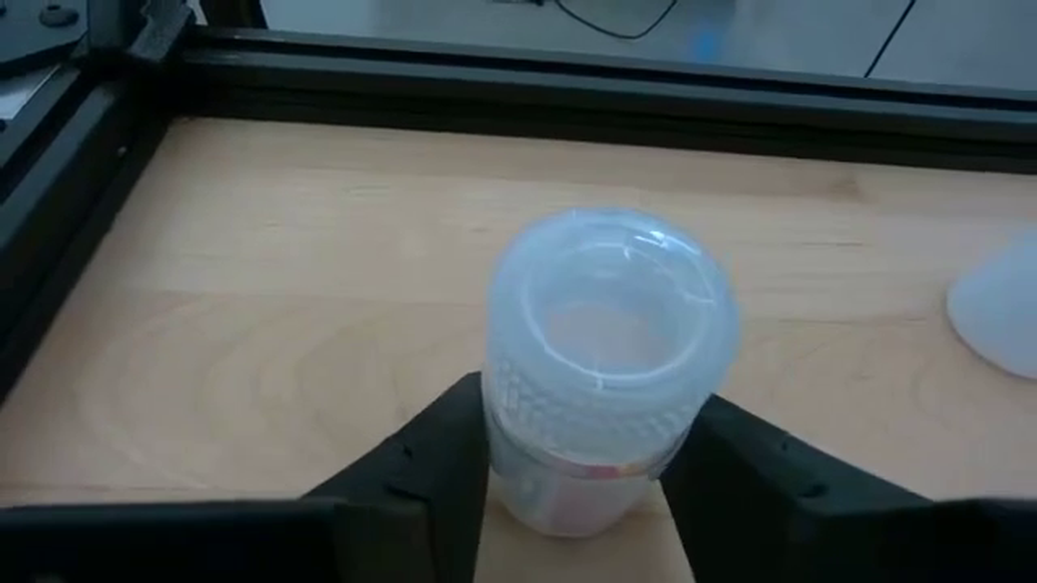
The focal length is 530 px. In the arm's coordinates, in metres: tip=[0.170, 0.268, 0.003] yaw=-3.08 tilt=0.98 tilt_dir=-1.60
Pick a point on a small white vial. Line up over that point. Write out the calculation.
Small white vial: pixel (608, 365)
Where the gripper would land: (571, 388)
Error right in the image ≈ -0.003 m
Error up in the image ≈ -0.014 m (measured in the arm's xy plane; from this camera angle, the point appears above the landing spot)
Image right, in the arm's axes = (cos(yaw), sin(yaw)) = (cos(-3.08), sin(-3.08)) = (-0.998, -0.062)
Image up, in the arm's axes = (-sin(yaw), cos(yaw)) = (0.062, -0.998)
Move = error right × image right + error up × image up = -0.003 × (-0.998, -0.062) + (-0.014) × (0.062, -0.998) = (0.002, 0.014) m
Goal = tip + move = (0.170, 0.268) + (0.002, 0.014) = (0.172, 0.282) m
Length of the move = √(0.002² + 0.014²) = 0.014 m
Lined up before moving (within 0.02 m)? 0.014 < 0.02, so yes
